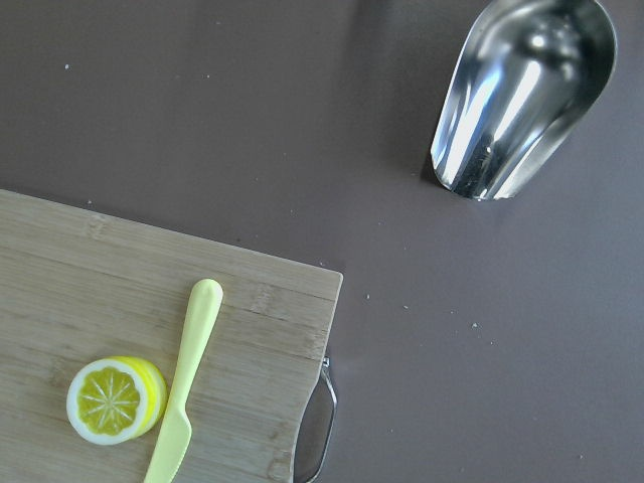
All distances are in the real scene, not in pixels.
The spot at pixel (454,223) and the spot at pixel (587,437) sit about 7 inches from each other.
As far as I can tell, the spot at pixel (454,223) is 14 inches from the camera.
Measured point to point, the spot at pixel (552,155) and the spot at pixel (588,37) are 3 inches apart.
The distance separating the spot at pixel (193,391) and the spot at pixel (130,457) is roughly 3 inches.
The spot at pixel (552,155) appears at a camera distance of 14 inches.
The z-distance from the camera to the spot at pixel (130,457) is 13 inches.
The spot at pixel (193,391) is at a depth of 13 inches.
